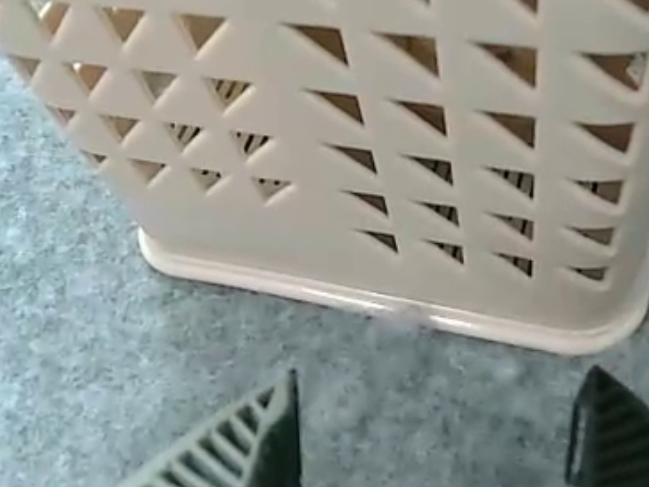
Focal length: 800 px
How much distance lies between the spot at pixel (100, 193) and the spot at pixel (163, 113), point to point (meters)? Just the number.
0.098
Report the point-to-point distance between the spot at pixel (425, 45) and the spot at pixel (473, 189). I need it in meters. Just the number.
0.037
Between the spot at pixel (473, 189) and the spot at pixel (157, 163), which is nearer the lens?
spot at pixel (473, 189)
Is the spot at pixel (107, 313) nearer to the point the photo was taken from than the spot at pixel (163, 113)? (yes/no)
No
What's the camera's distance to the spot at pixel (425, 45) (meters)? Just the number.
0.127
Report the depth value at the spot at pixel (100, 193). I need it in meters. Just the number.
0.258
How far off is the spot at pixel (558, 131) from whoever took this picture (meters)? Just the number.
0.132
